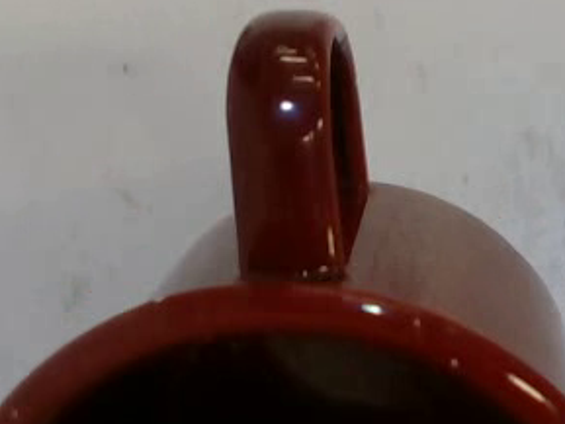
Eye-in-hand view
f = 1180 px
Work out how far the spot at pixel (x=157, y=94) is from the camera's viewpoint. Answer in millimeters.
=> approx. 316 mm
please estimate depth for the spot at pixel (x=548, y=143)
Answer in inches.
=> approx. 11.6 in
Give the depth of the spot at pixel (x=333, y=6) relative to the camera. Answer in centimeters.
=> approx. 31.6 cm
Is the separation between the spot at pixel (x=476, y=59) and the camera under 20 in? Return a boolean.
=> true
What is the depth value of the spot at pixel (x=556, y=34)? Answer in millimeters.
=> approx. 303 mm
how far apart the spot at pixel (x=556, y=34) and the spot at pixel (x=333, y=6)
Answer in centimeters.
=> approx. 5.9 cm
